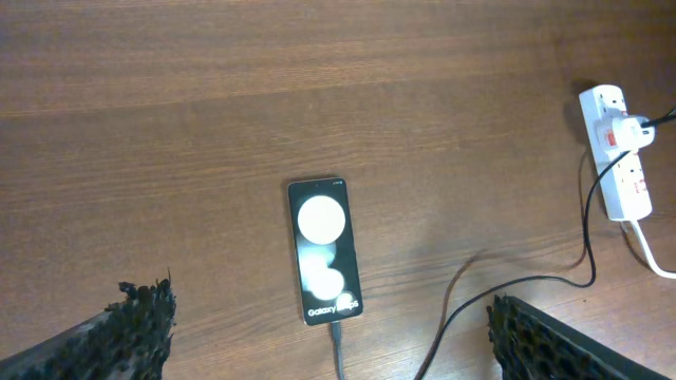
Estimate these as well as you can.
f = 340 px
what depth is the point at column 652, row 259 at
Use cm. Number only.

51.6

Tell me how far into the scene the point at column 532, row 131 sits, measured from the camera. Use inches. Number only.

19.9

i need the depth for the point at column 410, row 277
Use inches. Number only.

16.9

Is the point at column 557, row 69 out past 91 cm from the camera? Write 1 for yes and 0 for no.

0

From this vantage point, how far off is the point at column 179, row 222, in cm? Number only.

37.4

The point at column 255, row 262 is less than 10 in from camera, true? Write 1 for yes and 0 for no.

0

